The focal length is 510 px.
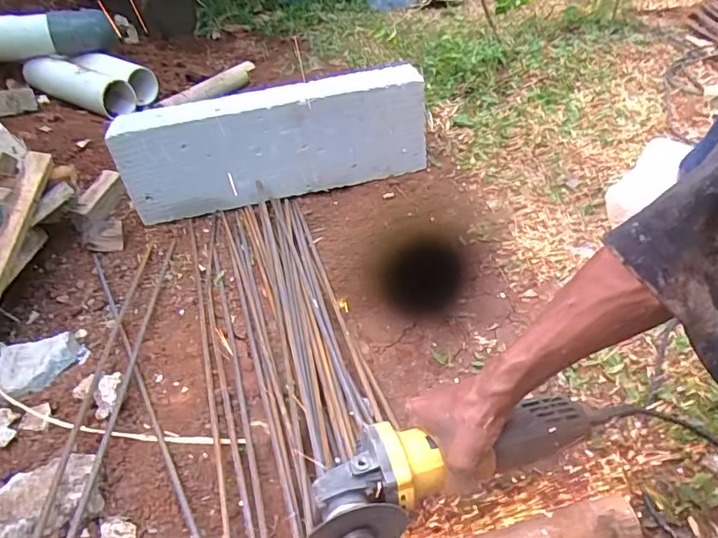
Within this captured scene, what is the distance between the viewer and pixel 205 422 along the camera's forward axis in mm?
624

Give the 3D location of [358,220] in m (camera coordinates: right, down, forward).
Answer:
(-0.001, -0.091, 0.953)

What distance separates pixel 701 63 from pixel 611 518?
3.910 ft

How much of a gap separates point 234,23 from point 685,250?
7.783 feet

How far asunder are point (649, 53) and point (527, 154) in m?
0.551

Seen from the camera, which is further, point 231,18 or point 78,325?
point 231,18

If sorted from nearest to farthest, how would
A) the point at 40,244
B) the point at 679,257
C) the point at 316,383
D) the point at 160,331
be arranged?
1. the point at 679,257
2. the point at 316,383
3. the point at 160,331
4. the point at 40,244

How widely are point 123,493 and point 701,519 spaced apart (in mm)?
579

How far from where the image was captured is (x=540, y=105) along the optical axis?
1153mm

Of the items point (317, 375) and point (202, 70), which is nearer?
point (317, 375)

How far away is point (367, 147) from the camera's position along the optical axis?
999mm

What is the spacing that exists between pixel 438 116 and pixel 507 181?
29.7 centimetres

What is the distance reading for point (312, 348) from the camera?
0.675 meters

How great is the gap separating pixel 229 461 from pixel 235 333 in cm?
20.6

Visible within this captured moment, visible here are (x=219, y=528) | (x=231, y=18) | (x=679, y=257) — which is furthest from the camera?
(x=231, y=18)

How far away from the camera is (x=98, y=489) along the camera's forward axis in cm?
55.7

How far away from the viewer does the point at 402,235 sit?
89.2 cm

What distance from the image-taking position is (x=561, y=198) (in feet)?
3.089

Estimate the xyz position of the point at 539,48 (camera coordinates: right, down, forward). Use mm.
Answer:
(476, -583, 1347)

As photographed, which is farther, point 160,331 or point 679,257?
point 160,331

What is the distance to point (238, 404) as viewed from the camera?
2.106 ft

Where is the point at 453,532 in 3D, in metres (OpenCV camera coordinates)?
(0.087, 0.240, 0.466)

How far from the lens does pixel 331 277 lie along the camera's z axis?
0.823m
